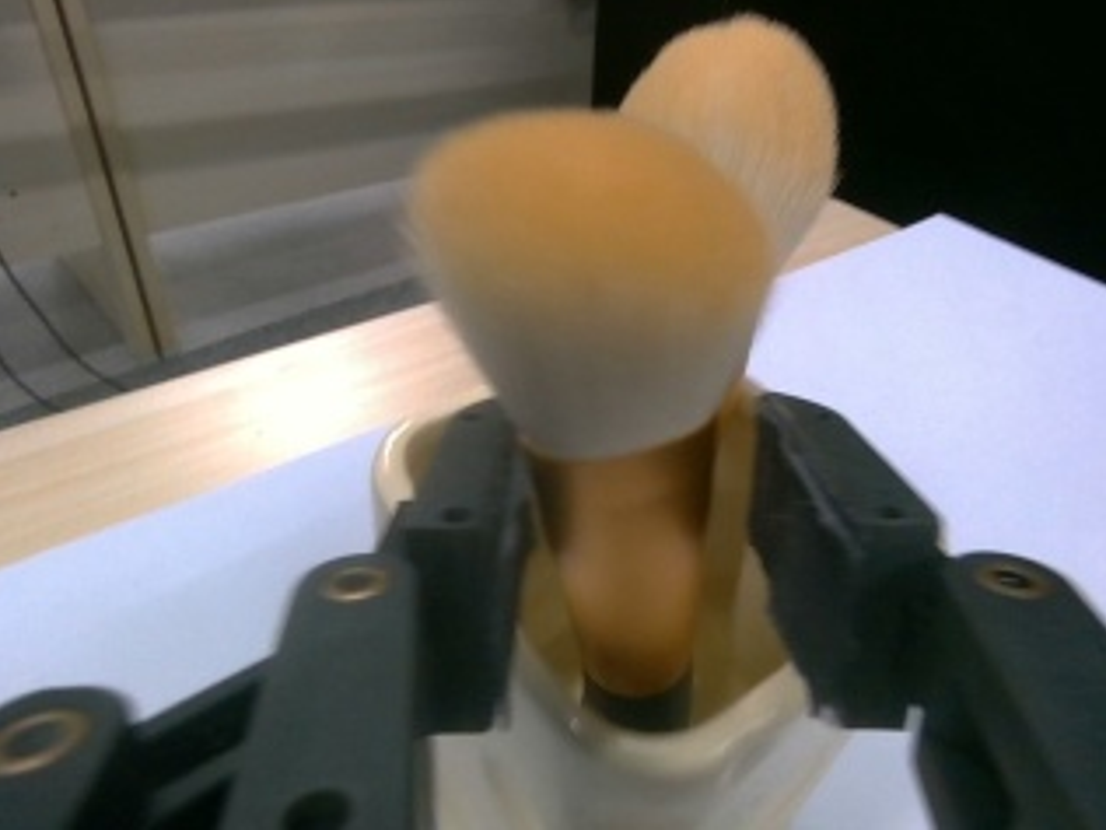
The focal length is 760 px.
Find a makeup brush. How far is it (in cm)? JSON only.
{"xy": [733, 85], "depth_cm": 13.1}
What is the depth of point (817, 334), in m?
0.390
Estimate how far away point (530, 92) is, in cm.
165.1
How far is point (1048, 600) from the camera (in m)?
0.067
